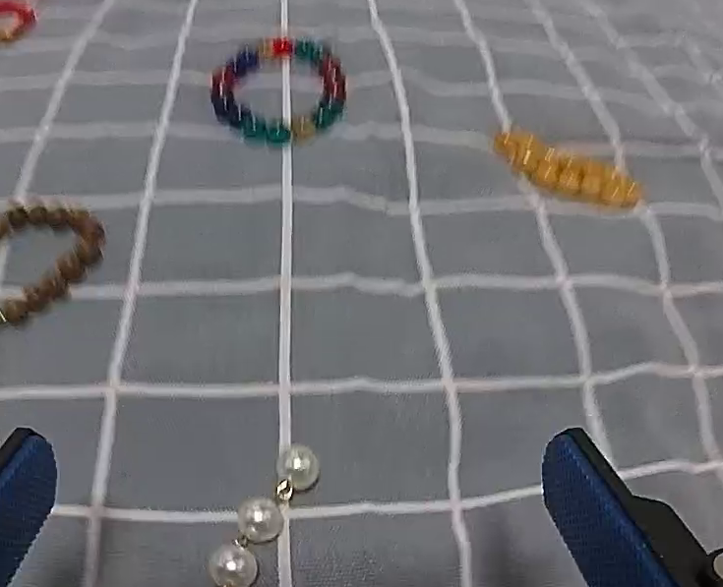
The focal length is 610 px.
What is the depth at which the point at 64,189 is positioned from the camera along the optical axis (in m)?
0.199

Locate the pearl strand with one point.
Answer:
(249, 557)

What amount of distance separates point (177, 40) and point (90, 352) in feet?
0.542

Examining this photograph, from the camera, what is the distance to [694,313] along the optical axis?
0.209 meters

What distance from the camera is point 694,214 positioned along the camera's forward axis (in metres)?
0.234

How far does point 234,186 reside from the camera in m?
0.211

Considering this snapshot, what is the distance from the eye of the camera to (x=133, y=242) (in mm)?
193

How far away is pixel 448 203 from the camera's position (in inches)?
8.73

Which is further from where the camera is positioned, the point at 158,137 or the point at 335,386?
the point at 158,137

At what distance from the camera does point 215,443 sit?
0.159 metres

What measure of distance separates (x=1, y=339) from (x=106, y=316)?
0.036 meters

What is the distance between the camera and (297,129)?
0.231 m

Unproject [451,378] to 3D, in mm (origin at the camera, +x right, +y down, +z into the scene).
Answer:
(28, 26, 182)

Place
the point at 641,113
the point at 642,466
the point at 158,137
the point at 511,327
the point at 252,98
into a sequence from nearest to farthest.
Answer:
1. the point at 642,466
2. the point at 511,327
3. the point at 158,137
4. the point at 252,98
5. the point at 641,113

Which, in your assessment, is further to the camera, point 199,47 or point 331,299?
point 199,47

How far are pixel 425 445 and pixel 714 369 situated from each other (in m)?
0.115

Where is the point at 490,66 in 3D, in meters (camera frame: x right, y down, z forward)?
(0.063, -0.108, 0.272)

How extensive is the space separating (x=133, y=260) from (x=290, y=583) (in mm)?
113
